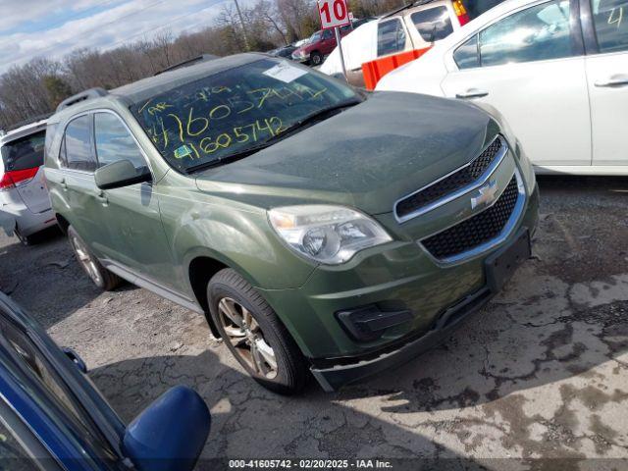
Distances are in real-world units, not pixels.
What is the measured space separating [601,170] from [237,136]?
2670 mm

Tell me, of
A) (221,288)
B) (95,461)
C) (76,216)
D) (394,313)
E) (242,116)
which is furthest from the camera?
(76,216)

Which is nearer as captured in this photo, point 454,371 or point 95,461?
point 95,461

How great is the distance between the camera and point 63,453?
46.3 inches

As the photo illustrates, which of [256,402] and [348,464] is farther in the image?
[256,402]

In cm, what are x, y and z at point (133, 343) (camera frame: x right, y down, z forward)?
(-138, 83, 402)

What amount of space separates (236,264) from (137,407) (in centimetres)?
140

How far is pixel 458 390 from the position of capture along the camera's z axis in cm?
258

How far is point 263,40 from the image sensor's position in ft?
197

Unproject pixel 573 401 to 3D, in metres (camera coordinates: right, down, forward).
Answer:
(1.15, 0.74, 2.32)

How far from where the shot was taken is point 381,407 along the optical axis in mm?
2633

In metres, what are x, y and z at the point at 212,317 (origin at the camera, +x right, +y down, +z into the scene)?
(-0.59, 0.48, 3.04)

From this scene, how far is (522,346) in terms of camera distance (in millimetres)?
2748

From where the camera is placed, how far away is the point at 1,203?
23.6 feet

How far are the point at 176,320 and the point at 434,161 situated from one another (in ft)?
8.50

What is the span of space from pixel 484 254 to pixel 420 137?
0.68 meters

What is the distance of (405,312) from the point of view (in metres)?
2.28

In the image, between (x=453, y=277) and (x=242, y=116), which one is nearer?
(x=453, y=277)

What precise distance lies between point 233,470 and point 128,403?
111 centimetres

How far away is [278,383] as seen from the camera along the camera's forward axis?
2762mm

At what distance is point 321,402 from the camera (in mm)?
2775

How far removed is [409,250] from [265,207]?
67 cm

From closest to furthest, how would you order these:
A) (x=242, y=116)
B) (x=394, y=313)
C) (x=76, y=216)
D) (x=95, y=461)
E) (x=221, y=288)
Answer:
(x=95, y=461)
(x=394, y=313)
(x=221, y=288)
(x=242, y=116)
(x=76, y=216)
